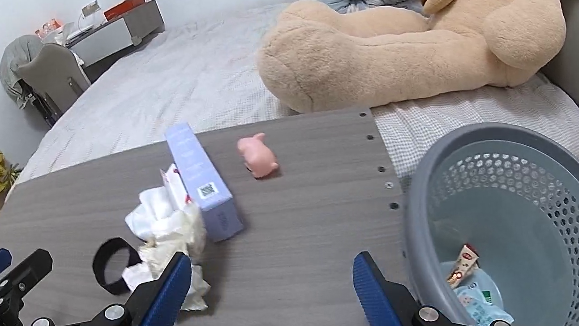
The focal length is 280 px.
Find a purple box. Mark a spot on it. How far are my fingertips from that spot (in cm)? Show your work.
Where the fingertips would meet: at (274, 269), depth ≈ 12.9 cm
Purple box: at (203, 183), depth ≈ 23.1 cm
Forward = object depth − fingertip depth = 23.1 − 12.9 = 10.2 cm
Right of the fingertips ≈ -5.9 cm
Down from the fingertips ≈ -4.5 cm
Total distance = √(forward² + right² + down²) = √(10.2² + (-5.9)² + (-4.5)²) = 12.6 cm
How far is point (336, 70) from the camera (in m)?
0.386
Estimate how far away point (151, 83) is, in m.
0.852
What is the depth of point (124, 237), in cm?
27.2
